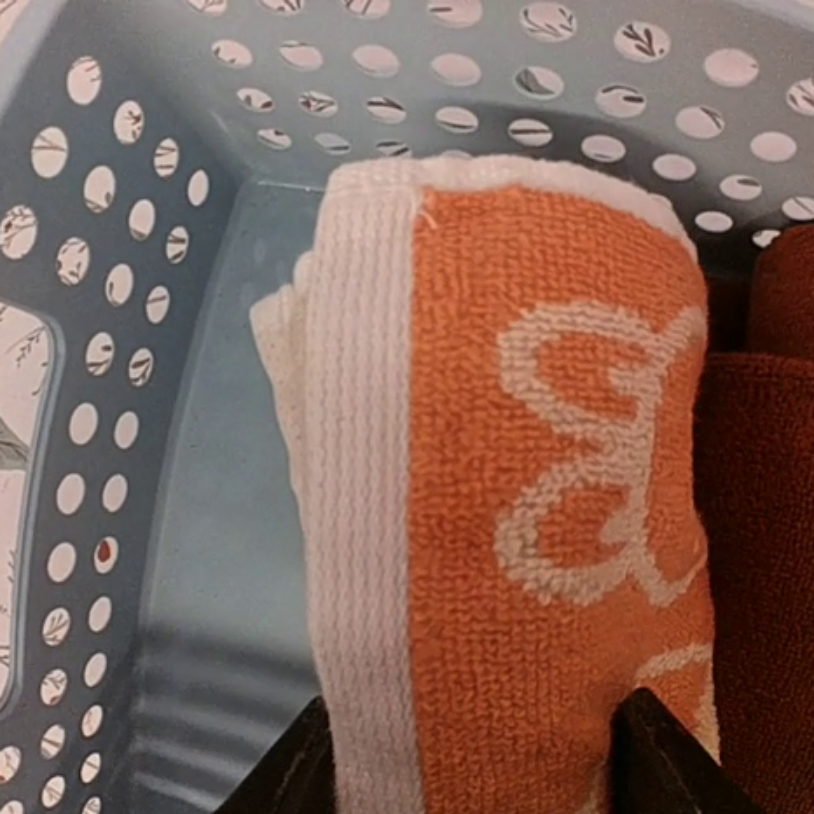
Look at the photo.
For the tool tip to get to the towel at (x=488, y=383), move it zero centimetres to the right, six centimetres up and zero centimetres forward.
